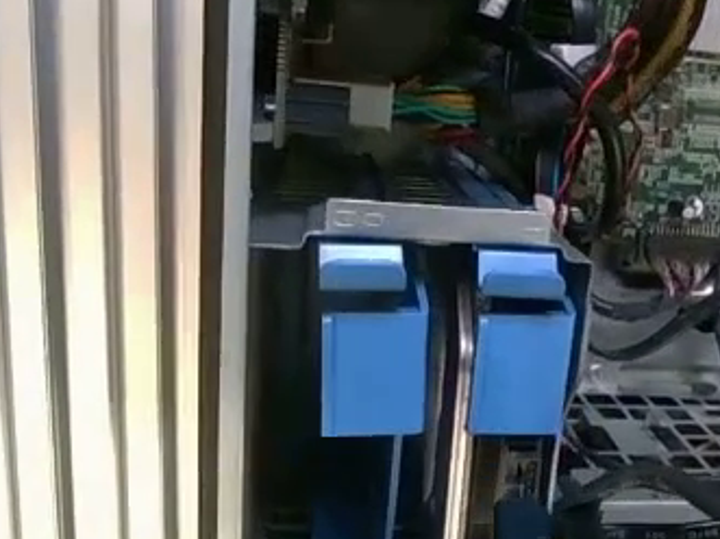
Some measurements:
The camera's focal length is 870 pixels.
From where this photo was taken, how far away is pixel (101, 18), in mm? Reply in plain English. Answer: The z-distance from the camera to pixel (101, 18) is 311 mm.
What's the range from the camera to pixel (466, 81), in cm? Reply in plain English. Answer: In camera coordinates, pixel (466, 81) has a depth of 28.4 cm.
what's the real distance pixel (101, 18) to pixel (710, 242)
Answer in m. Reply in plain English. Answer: The actual distance between pixel (101, 18) and pixel (710, 242) is close to 0.231 m.
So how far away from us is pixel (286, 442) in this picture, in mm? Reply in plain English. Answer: The z-distance from the camera to pixel (286, 442) is 311 mm.
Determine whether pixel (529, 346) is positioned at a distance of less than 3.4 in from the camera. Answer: no
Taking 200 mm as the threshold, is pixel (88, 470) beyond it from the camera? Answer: yes
